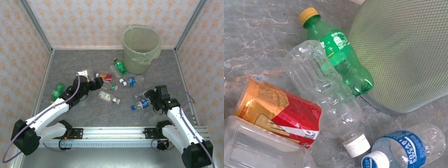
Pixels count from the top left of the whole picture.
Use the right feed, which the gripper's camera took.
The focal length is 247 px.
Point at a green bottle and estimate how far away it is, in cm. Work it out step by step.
Pixel: (337, 50)
Endpoints: (304, 9), (370, 89)
Span in pixels = √((370 − 304)² + (89 − 9)²) = 104 px
Physical span ≈ 16.3 cm
Distance from the camera = focal length × physical span ÷ span in pixels = 247 × 16.3 ÷ 104 = 38.7 cm
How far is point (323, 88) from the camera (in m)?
0.31
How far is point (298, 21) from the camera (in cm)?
42.9
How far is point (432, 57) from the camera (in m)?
0.32
